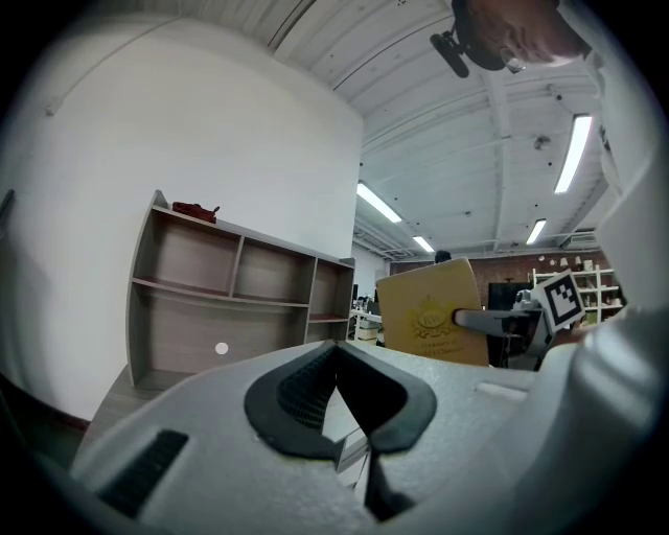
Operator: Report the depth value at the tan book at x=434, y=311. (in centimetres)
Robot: 21.4 cm.
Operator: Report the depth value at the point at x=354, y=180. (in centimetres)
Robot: 109.5 cm.
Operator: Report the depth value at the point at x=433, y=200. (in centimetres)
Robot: 243.0 cm.
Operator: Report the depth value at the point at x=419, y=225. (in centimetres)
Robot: 340.8 cm.
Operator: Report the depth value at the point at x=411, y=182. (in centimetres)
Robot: 215.5 cm.
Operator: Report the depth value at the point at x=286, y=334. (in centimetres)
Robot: 70.0 cm.
